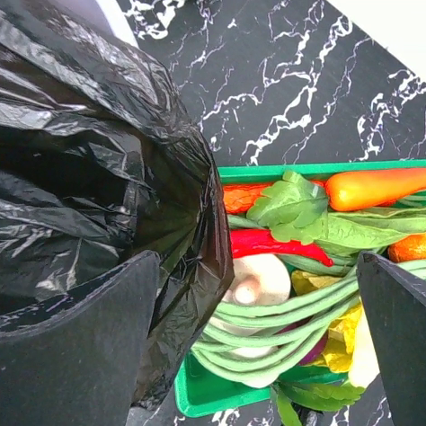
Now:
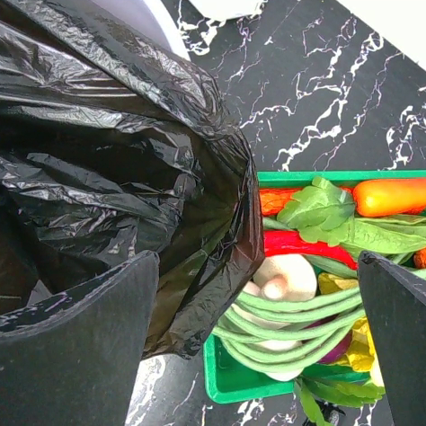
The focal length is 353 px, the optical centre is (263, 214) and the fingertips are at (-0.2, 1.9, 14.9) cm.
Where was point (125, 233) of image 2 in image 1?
[63, 259]
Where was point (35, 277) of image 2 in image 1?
out of view
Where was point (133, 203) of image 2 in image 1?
[74, 220]
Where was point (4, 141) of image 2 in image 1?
out of view
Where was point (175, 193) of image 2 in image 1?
[126, 210]
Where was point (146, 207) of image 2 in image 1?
[90, 226]
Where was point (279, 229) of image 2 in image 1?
[249, 228]
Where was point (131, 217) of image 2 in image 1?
[71, 238]
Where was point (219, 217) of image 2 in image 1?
[180, 228]
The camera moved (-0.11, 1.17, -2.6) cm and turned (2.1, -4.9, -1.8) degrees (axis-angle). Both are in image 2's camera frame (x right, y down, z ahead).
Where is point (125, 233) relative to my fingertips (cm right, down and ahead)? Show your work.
Same point in image 1: (63, 259)
Lens distortion: small
With the camera's turn undone = (63, 259) rotated by (-2.1, 4.9, 1.8) degrees = (99, 264)
Shift in y = 264 - 233 = 31 px
Pixels from centre = 264 - 214 = 50 px
Depth = (focal length * move down - pixels from centre * move ahead) / shift = (353 * 1.17 - 50 * (-2.6)) / 31 = (413.01 - (-130)) / 31 = 543.01 / 31 = 17.5 cm
Right of the camera = (x - centre x) * depth / focal length = (125 - 263) * 17.5 / 353 = -6.8 cm
Down from the camera = (y - centre y) * depth / focal length = (233 - 214) * 17.5 / 353 = 0.9 cm
Offset = (right, down, depth) - fingertips = (-6.8, 0.9, 17.5) - (-0.2, 1.9, 14.9) = (-6.6, -1.0, 2.6) cm
Between the fingers? no
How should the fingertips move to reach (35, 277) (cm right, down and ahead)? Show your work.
Same point in image 1: out of view, so can't triangulate
Depth ~ 18.2 cm
Right of the camera ~ -11.9 cm
Down from the camera ~ 3.3 cm
Offset = (right, down, depth) - fingertips = (-11.9, 3.3, 18.2) - (-0.2, 1.9, 14.9) = (-11.7, 1.4, 3.3) cm
Between the fingers? no
